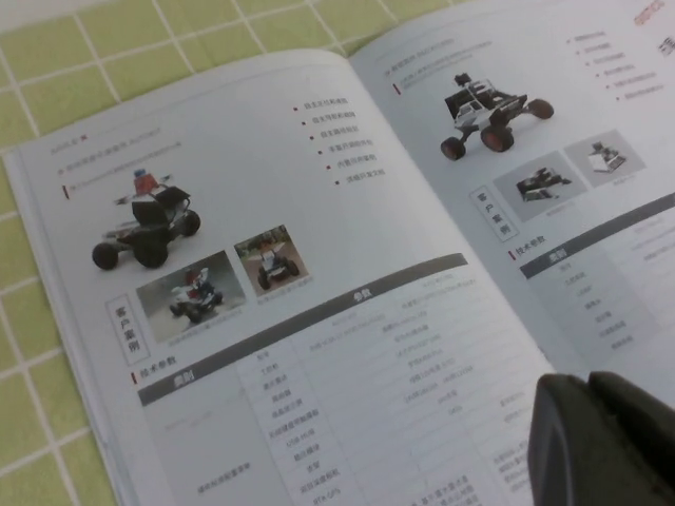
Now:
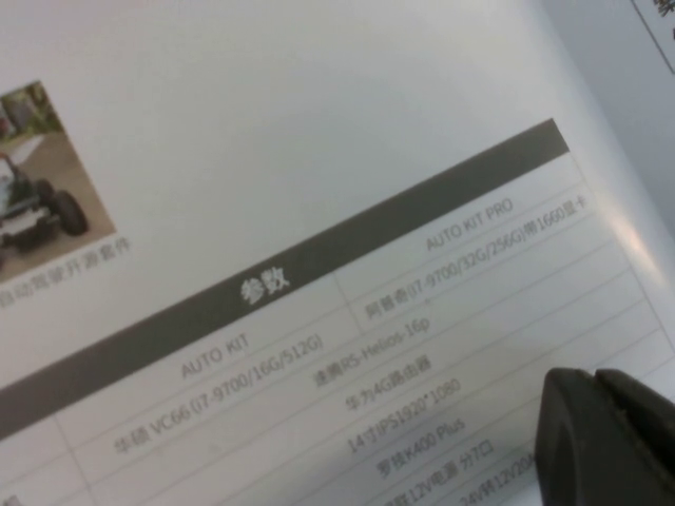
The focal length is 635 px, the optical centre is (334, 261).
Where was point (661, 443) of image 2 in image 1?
on the gripper
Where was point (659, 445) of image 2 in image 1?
on the gripper
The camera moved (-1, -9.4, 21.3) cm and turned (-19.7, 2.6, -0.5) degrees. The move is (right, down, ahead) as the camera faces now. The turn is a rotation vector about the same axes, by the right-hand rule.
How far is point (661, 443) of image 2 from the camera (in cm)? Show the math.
Same point in image 1: it moves with the camera, so can't triangulate
Depth: about 8.5 cm
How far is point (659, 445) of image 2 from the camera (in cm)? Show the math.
Same point in image 1: it moves with the camera, so can't triangulate
Depth: about 8.5 cm
